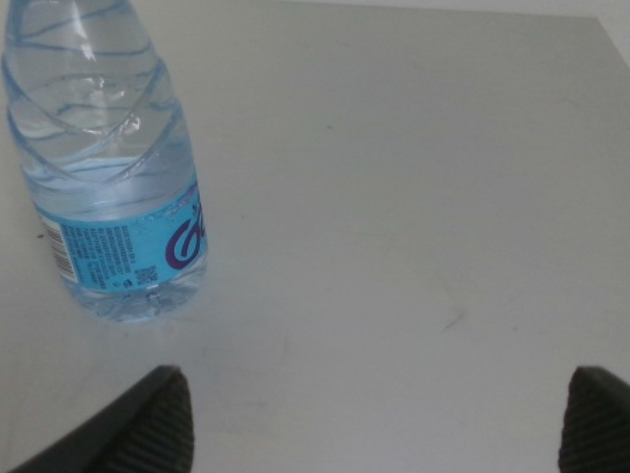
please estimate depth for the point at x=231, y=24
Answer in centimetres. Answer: 54.3 cm
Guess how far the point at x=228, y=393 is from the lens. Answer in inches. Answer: 10.4 in
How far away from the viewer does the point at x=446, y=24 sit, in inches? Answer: 22.0 in
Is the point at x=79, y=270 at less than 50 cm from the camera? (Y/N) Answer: Y
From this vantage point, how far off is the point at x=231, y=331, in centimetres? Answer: 28.8 cm
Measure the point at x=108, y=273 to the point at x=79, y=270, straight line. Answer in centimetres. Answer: 1.2 cm
